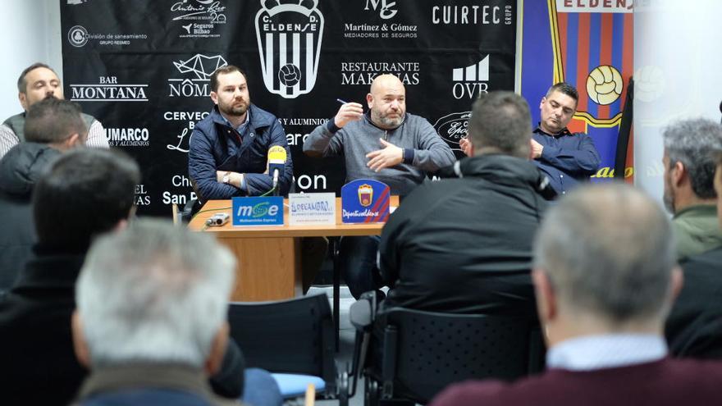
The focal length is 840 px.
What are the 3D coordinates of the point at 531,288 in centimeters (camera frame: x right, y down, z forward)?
(48, 24, 238)

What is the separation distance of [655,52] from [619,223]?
390 centimetres

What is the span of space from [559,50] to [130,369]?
5.02 m

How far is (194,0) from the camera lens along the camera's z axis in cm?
563

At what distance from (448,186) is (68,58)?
3.95 meters

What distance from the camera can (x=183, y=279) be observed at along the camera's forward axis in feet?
3.73

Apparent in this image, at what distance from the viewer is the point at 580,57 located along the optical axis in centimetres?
567

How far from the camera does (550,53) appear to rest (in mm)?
5676

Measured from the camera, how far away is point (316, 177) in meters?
5.71

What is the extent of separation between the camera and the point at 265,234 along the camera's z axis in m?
3.69

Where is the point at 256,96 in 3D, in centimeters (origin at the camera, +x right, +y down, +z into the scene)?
(-70, -72, 565)

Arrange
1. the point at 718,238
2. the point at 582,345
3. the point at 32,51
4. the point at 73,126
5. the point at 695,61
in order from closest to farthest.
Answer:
1. the point at 582,345
2. the point at 718,238
3. the point at 73,126
4. the point at 695,61
5. the point at 32,51

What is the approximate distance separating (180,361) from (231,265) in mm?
199

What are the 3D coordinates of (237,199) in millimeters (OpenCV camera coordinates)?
(-543, -14, 3695)

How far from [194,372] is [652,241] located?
65 cm

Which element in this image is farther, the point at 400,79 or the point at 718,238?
the point at 400,79

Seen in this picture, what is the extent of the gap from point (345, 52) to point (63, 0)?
1908 mm

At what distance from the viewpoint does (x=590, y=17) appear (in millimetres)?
5648

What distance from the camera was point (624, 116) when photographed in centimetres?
557

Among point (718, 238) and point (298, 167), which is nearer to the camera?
point (718, 238)

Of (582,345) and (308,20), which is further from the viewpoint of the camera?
(308,20)

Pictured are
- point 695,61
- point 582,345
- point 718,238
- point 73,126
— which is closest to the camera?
point 582,345

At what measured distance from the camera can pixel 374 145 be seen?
15.3ft
